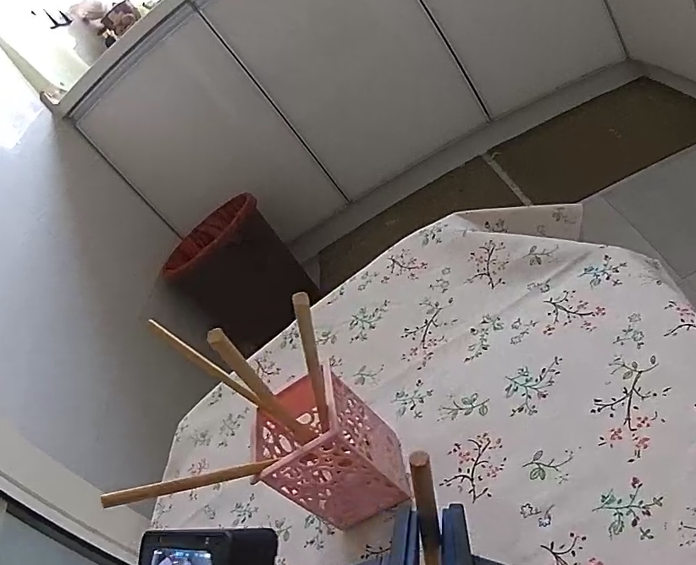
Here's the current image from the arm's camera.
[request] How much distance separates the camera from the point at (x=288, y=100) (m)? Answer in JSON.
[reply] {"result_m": 1.159}
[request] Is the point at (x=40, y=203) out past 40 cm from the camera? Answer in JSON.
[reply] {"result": true}
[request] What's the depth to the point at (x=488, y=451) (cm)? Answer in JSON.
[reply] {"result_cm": 35.3}
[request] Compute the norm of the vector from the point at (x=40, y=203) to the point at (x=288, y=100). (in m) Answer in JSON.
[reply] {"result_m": 0.581}
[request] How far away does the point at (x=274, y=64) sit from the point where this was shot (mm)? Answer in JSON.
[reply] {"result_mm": 1110}
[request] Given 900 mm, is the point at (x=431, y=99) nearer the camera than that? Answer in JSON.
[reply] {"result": false}
